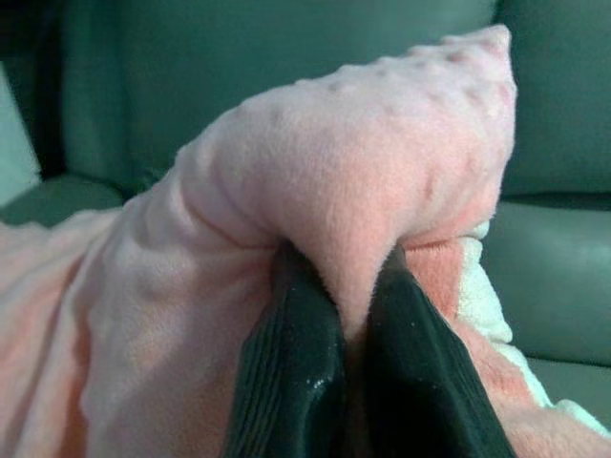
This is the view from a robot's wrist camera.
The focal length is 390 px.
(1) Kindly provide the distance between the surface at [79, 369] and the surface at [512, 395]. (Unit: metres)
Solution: 0.115 m
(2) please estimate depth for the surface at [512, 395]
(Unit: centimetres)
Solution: 8.9 cm
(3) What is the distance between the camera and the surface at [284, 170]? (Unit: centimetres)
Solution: 7.7 cm
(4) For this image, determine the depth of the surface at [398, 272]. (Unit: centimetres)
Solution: 7.2 cm
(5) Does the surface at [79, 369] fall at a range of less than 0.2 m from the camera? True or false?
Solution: True
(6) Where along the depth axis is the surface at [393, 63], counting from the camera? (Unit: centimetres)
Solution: 12.7 cm
